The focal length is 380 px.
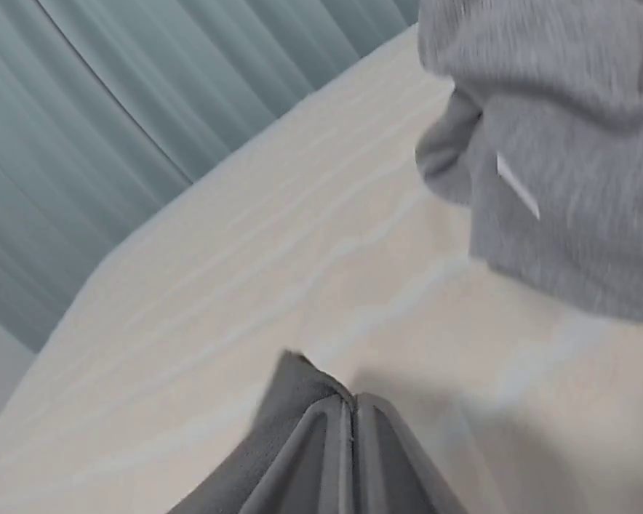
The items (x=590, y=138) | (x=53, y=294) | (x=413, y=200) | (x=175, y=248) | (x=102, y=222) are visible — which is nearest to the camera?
(x=590, y=138)

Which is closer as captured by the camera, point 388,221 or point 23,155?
point 388,221

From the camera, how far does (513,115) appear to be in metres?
0.136

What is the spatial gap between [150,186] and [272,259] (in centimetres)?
125.9

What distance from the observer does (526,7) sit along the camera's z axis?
0.129m

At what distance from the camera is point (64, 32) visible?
3.471 feet

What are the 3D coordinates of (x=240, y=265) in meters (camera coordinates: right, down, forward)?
(-0.083, 0.010, 0.386)

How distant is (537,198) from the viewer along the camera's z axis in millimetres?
119

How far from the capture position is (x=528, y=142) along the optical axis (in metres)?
0.126

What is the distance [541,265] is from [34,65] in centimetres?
169.9

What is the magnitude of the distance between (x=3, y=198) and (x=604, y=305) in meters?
2.088

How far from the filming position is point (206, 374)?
0.276 metres

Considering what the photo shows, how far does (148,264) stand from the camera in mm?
692

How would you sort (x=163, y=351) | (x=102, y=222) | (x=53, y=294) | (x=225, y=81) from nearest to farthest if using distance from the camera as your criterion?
(x=163, y=351) → (x=225, y=81) → (x=102, y=222) → (x=53, y=294)

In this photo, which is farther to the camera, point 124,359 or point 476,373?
point 124,359

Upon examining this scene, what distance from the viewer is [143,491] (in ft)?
0.722

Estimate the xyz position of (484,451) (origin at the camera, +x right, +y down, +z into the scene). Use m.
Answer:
(0.057, 0.072, 0.122)

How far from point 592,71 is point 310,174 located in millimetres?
367

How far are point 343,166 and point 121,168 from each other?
4.209 feet

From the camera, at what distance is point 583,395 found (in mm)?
111

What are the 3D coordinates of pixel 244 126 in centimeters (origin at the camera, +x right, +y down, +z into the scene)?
(-28.1, -46.1, 127.8)

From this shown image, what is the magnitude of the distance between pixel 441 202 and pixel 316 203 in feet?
0.537
